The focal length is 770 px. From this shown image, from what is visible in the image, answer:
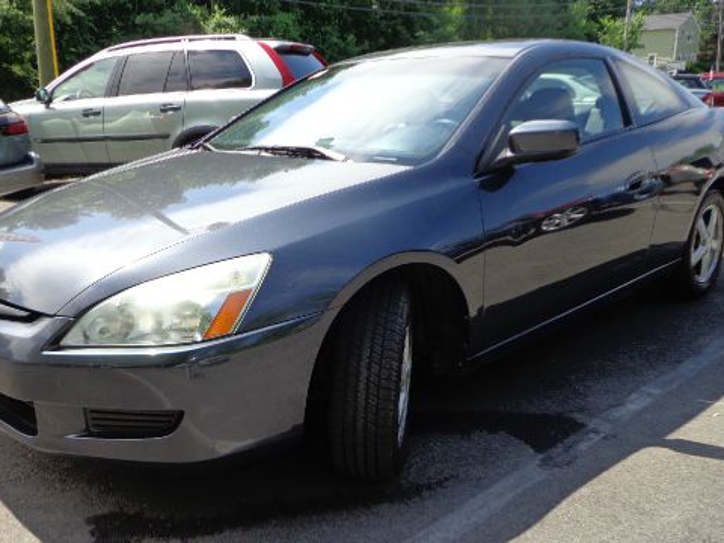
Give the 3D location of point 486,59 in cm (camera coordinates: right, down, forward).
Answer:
(54, -93, 337)

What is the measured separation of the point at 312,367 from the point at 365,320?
237mm

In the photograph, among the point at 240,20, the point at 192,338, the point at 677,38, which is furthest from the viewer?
the point at 677,38

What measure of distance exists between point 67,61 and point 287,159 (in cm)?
1839

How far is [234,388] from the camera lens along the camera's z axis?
2.11 meters

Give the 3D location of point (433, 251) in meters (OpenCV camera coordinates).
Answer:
(0.24, -0.07, 2.59)

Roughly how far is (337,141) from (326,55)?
22.5 meters

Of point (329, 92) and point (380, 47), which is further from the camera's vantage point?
point (380, 47)

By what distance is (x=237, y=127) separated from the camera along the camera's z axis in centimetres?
377

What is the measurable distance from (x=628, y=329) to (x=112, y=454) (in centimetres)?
294

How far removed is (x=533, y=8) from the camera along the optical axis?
109 feet

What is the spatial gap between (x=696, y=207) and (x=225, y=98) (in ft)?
14.8

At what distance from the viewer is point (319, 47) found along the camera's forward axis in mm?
24714

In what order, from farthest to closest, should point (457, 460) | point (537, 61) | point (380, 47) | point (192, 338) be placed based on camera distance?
1. point (380, 47)
2. point (537, 61)
3. point (457, 460)
4. point (192, 338)

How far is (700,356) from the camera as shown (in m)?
3.77

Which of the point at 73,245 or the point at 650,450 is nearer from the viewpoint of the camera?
the point at 73,245

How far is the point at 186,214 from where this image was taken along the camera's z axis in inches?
97.9

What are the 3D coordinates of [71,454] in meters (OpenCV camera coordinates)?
(-0.84, 0.53, 2.17)

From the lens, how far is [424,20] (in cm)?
2952

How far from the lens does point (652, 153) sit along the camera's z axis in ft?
12.6

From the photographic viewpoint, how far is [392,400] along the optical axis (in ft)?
7.86

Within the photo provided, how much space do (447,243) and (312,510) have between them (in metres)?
0.99

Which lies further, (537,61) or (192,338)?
(537,61)
